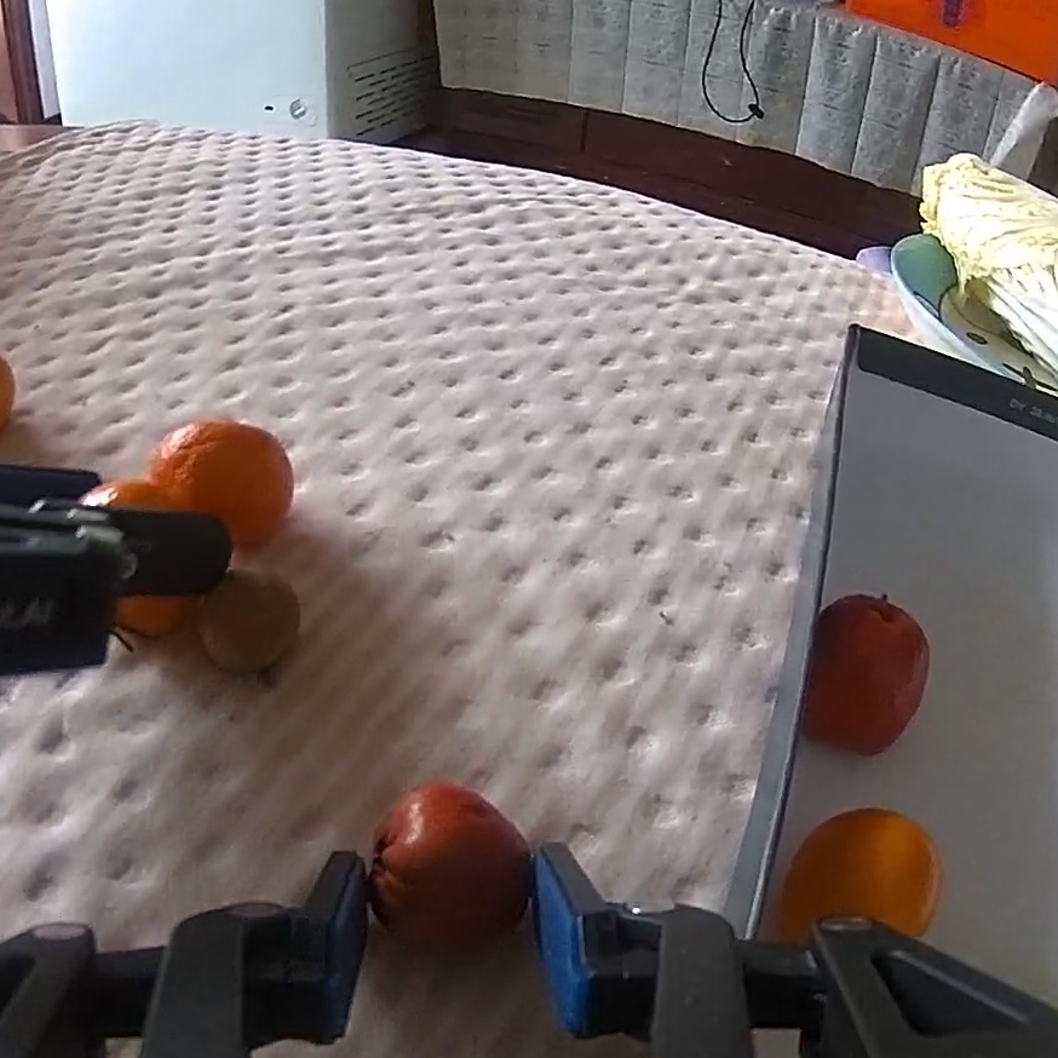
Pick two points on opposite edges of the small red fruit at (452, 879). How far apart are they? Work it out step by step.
Actual size ≈ 2.6 cm
Edge pixels: (439, 950), (470, 789)
Size in pixels = √((470 - 439)² + (950 - 789)²) = 164 px
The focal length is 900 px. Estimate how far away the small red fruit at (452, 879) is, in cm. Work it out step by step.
Distance = focal length · actual size / size in pixels = 900 · 2.6 / 164 = 14.3 cm
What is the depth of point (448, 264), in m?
0.37
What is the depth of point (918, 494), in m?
0.26
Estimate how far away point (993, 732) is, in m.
0.20
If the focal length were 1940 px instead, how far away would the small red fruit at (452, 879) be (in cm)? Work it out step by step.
Distance = focal length · actual size / size in pixels = 1940 · 2.6 / 164 = 30.8 cm
